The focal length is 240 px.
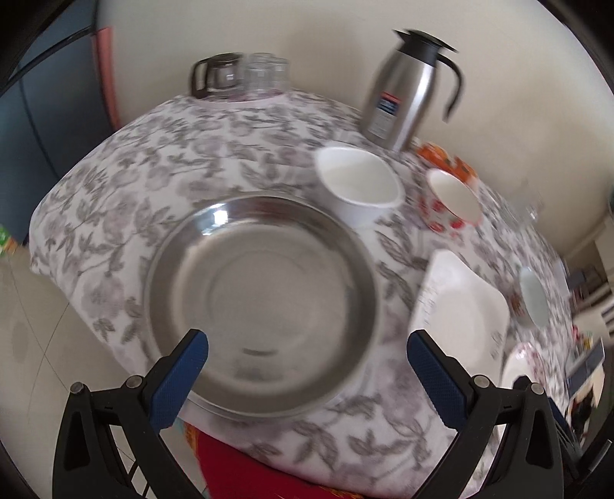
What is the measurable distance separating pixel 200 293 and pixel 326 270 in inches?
5.50

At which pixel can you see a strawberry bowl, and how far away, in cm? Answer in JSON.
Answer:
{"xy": [453, 200], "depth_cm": 34.6}

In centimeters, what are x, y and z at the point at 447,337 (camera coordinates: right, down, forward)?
(17.3, 9.0, 24.1)

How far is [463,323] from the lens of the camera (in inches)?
10.02

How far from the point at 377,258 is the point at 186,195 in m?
0.266

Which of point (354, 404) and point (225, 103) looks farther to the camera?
point (225, 103)

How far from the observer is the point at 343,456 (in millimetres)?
167

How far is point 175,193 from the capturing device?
280 millimetres

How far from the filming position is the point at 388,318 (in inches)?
9.72

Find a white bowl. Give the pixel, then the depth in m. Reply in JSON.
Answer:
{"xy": [359, 182], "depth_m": 0.330}

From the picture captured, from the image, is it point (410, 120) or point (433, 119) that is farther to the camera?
point (433, 119)

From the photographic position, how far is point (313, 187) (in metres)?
0.325

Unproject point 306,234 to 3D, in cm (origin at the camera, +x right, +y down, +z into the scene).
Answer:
(0.1, -3.5, 28.1)

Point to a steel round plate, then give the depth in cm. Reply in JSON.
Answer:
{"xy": [261, 303], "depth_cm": 23.2}

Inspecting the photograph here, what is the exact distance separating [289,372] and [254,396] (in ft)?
0.133

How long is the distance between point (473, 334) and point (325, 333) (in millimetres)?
209

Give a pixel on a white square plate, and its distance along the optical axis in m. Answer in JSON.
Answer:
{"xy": [459, 311], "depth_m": 0.262}

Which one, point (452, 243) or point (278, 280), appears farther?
point (452, 243)

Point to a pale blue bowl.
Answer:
[533,296]

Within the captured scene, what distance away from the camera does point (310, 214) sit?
0.265 metres

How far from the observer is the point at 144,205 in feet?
0.862

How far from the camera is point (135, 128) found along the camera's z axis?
354 millimetres

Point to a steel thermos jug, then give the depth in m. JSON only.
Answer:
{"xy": [407, 88], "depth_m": 0.315}
